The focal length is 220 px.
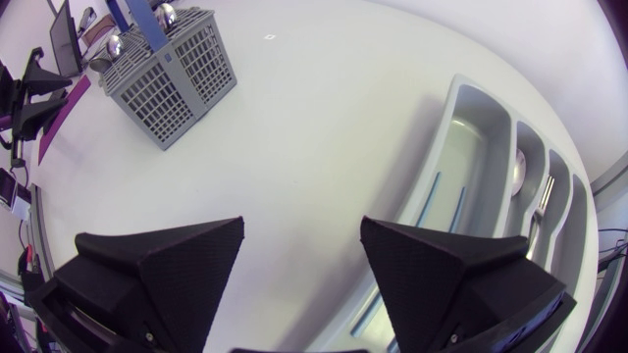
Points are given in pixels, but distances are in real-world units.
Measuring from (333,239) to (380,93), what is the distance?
18.8 centimetres

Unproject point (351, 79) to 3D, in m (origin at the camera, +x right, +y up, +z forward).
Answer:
(0.062, 0.114, 0.278)

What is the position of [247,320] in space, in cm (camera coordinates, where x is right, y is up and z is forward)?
(-5.1, -13.7, 15.8)

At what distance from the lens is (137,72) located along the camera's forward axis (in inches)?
6.32

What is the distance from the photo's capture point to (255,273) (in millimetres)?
179

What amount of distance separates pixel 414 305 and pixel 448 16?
565mm

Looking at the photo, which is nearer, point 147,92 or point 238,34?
point 147,92

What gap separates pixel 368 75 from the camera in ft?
0.92

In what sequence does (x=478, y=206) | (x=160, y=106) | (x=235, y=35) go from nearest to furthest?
(x=478, y=206) < (x=160, y=106) < (x=235, y=35)

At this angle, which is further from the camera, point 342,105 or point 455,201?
point 342,105

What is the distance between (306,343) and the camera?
0.14 metres

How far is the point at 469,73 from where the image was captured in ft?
0.91

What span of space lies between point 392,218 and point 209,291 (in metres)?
0.17

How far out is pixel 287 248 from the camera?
0.19 meters

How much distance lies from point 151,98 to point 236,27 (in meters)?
0.29

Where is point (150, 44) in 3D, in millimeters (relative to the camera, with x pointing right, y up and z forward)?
(-149, 117, 154)

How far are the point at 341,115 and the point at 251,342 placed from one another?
255 millimetres

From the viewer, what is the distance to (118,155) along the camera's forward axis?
0.26 m

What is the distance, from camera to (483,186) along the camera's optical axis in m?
0.18

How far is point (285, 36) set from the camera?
34.7cm

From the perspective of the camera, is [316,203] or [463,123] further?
[463,123]

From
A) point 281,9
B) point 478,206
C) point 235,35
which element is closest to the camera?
point 478,206

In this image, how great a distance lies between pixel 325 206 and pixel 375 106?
0.448 feet
